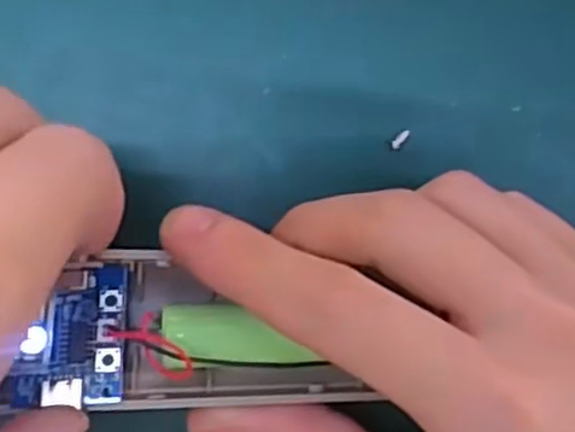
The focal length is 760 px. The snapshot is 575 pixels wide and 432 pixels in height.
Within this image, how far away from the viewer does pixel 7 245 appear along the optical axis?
0.111 meters

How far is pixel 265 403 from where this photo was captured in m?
0.181

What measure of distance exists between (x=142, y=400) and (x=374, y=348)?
5.7 centimetres

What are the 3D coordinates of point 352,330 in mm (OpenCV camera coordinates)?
(13, 22, 152)

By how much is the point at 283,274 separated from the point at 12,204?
2.30 inches

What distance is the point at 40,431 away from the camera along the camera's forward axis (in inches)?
6.26

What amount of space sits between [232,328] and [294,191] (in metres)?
0.048

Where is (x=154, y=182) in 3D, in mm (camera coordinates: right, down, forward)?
(-34, -9, 205)

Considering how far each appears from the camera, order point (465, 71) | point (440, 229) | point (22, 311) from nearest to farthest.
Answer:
point (22, 311)
point (440, 229)
point (465, 71)

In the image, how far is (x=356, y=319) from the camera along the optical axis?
0.497ft

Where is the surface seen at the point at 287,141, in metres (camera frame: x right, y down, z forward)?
(0.000, -0.020, 0.207)

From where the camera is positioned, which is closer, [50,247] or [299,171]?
[50,247]

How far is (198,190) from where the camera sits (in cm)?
20.6

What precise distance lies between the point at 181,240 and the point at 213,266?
0.033 feet

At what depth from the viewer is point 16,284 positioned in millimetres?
108

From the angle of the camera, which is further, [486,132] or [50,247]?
[486,132]

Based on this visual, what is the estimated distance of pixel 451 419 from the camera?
148 mm

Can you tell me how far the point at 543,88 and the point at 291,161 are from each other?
0.244 feet

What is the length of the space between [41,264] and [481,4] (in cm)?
14.3

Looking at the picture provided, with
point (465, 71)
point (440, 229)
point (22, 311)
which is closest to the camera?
point (22, 311)

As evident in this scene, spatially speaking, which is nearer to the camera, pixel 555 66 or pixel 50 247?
pixel 50 247

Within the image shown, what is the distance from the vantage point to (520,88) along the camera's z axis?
205 millimetres

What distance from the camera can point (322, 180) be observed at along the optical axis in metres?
0.207
